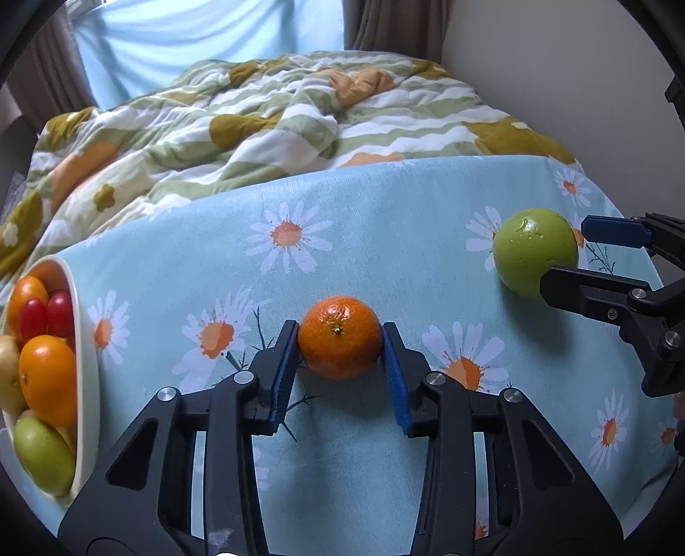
Question: What's the depth of the small orange in this frame?
Answer: 10.0 cm.

Question: Not the length, the width: how wide is the small orange?
Answer: 3.5 cm.

Question: Work out how far the small orange located at (339, 338) is from the apple located at (535, 250).
Answer: 10.6 cm.

